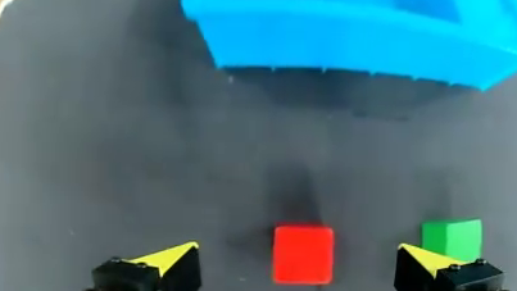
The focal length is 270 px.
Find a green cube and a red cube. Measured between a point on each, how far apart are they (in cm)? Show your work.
Green cube: pixel (450, 239), depth ≈ 13.7 cm
Red cube: pixel (302, 255), depth ≈ 12.9 cm
Offset across the image ≈ 8.9 cm
Depth offset = 13.7 − 12.9 = 0.8 cm
Total distance = √(offset across the image² + depth offset²) = √(8.9² + 0.8²) = 8.9 cm
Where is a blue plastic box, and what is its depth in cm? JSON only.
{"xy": [350, 48], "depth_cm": 15.1}
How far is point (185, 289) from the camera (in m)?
0.09
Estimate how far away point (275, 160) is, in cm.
16.6
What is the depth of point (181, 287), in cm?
8.4
